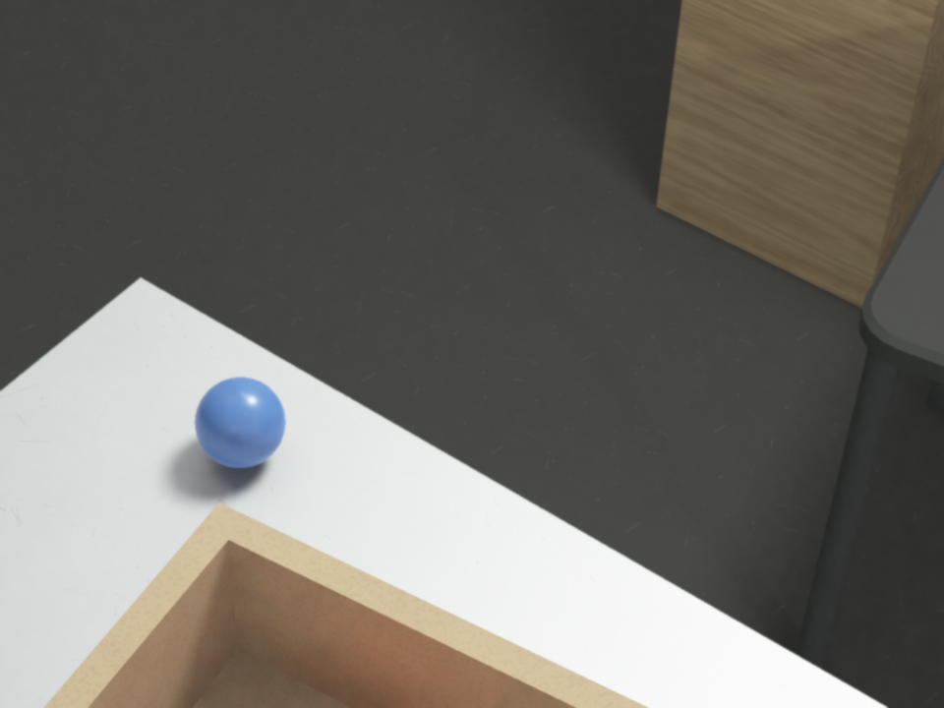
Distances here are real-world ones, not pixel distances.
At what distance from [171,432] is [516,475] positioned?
1201 mm

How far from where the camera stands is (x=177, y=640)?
80.4 centimetres

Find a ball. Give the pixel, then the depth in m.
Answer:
(240,422), 0.905 m

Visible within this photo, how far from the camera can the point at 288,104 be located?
252.1 centimetres

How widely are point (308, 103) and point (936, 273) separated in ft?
3.403

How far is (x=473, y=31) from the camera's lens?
2.629 metres

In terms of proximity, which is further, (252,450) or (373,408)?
(373,408)

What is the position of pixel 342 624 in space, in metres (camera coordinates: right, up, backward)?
(-0.049, -0.103, -0.807)

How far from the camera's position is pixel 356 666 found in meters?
0.822

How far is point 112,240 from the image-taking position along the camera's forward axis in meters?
2.350

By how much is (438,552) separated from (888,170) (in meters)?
1.365

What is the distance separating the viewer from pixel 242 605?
2.745ft

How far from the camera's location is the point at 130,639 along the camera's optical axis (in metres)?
0.777

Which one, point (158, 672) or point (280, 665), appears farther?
point (280, 665)

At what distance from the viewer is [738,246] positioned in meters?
2.366

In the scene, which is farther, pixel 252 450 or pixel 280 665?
pixel 252 450

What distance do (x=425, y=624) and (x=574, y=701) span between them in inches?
2.50

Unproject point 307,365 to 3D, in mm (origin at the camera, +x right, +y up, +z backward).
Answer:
(-173, -12, -2228)
